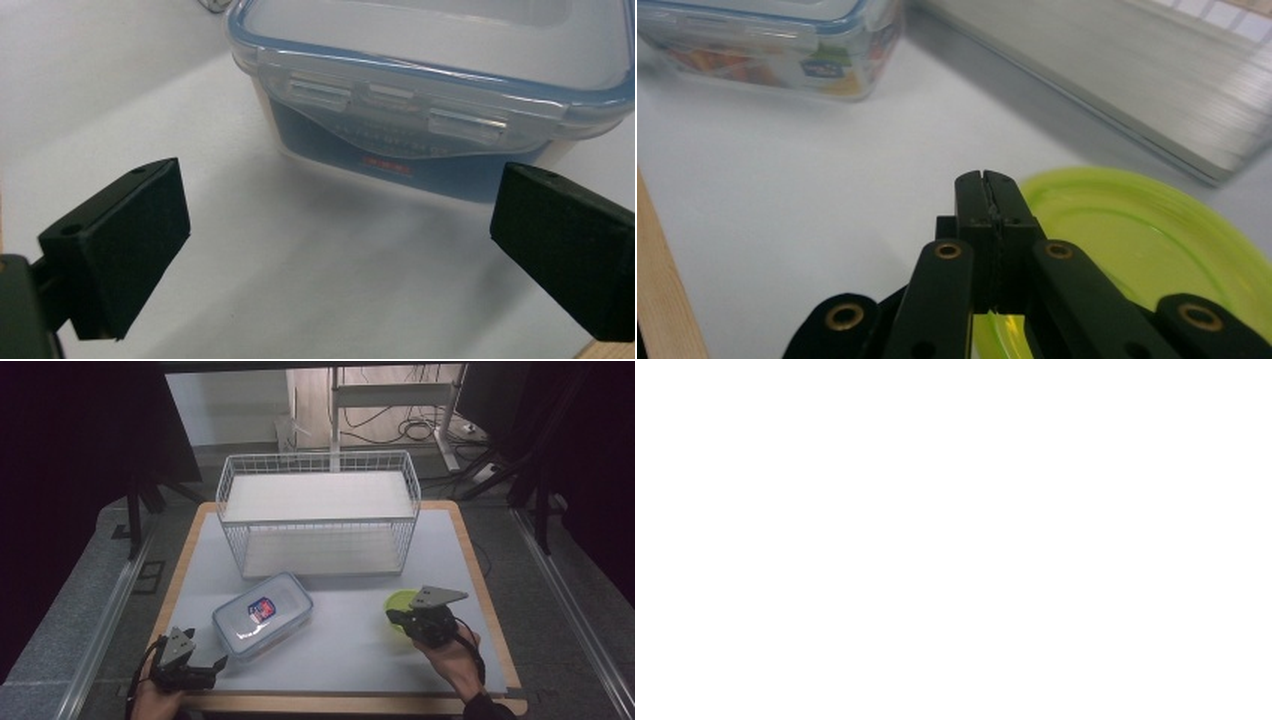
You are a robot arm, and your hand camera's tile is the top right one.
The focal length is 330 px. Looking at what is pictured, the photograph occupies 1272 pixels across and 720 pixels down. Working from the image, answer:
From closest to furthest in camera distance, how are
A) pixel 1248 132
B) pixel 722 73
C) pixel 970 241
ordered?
1. pixel 970 241
2. pixel 1248 132
3. pixel 722 73

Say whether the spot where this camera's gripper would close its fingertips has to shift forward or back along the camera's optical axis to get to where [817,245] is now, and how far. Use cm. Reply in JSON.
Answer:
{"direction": "forward", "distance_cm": 7.7}

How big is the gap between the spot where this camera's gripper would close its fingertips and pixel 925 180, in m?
0.10

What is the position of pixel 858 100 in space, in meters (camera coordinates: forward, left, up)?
(0.255, 0.074, 0.061)

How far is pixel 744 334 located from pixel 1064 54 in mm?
280

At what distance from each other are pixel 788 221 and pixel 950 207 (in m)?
0.10

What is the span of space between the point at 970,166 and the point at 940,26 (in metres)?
0.17

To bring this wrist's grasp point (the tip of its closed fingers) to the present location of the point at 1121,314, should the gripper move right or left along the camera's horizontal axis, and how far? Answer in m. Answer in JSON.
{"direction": "right", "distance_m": 0.019}

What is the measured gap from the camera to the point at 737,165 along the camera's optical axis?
223 millimetres

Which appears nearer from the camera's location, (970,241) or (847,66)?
(970,241)

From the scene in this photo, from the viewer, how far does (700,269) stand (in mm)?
182

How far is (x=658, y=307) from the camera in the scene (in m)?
0.17

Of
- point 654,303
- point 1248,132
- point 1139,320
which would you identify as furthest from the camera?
point 1248,132

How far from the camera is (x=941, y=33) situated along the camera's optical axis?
0.992ft

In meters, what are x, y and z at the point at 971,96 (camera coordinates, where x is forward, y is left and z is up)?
(0.255, -0.014, 0.065)

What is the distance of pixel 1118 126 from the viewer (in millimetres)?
230

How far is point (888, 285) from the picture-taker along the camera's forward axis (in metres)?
0.18

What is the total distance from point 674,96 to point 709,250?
0.15m

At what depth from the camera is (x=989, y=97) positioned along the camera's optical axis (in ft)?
0.83

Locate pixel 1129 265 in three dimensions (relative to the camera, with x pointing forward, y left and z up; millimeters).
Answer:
(173, -94, -46)

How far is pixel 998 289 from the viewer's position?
7.8 centimetres

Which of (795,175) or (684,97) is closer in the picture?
(795,175)

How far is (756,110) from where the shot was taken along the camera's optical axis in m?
0.25

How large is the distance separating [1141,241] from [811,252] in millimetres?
187

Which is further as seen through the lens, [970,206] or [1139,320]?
[970,206]

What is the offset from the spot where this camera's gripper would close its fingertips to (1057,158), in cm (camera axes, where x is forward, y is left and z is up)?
(10.8, -6.1, 2.1)
